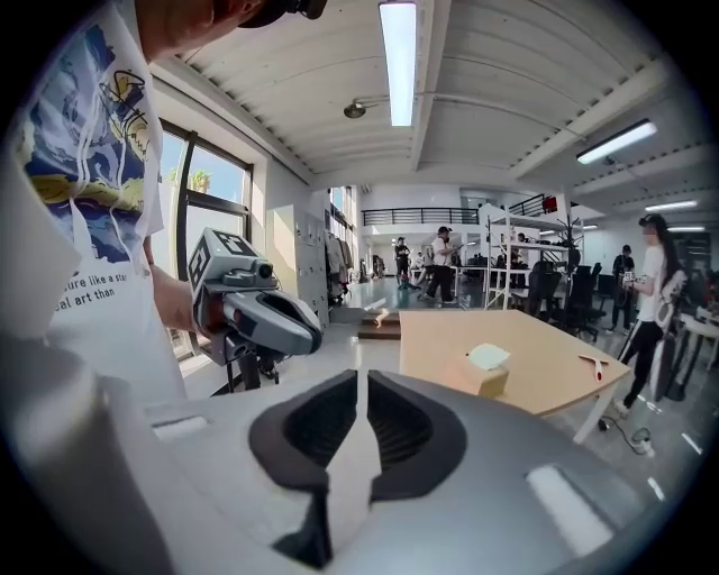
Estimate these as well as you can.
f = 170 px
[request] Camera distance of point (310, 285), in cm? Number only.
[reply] 221.3
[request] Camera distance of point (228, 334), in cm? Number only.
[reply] 16.2
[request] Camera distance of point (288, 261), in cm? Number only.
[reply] 186.8
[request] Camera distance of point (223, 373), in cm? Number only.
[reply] 128.3
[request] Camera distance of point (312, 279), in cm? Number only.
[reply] 227.0
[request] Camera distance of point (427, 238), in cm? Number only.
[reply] 479.3
